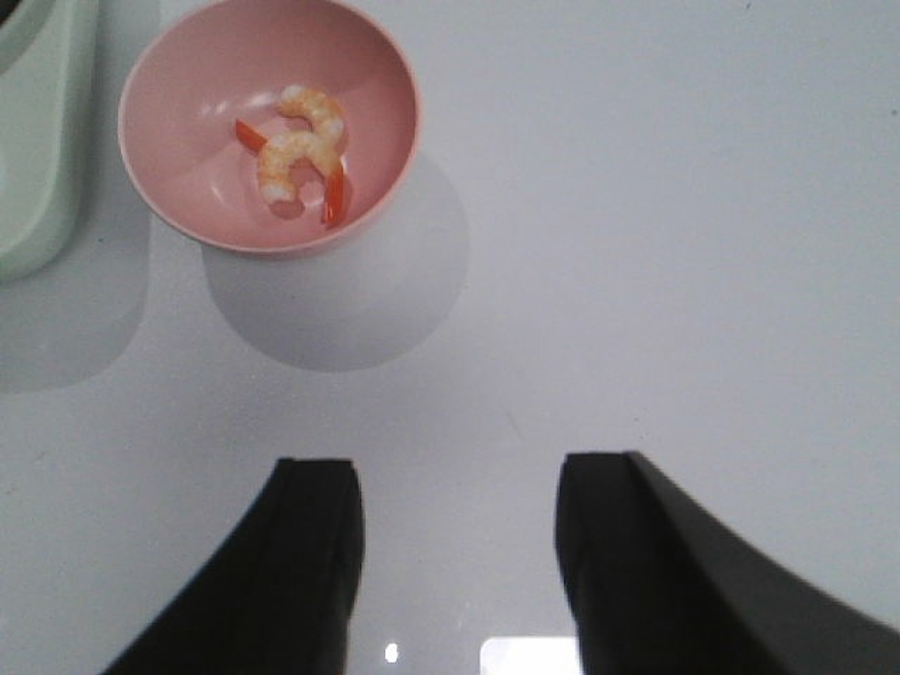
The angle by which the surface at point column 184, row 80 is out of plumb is 25°.
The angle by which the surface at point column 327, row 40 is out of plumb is 19°.
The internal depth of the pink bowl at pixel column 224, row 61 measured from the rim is 5.2 cm.
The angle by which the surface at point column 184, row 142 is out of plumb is 28°.
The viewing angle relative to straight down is 14°.
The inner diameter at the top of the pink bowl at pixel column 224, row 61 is 12.6 cm.
